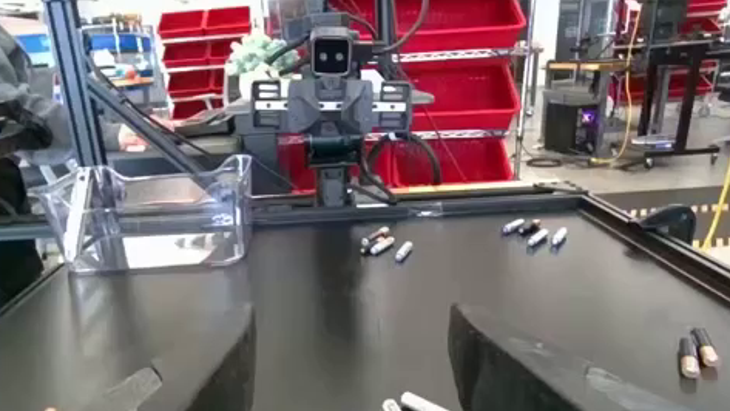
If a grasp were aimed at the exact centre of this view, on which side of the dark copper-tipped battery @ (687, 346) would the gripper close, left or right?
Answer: left
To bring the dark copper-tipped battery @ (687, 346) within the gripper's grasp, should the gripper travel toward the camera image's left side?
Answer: no
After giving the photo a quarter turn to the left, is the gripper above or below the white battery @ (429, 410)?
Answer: below
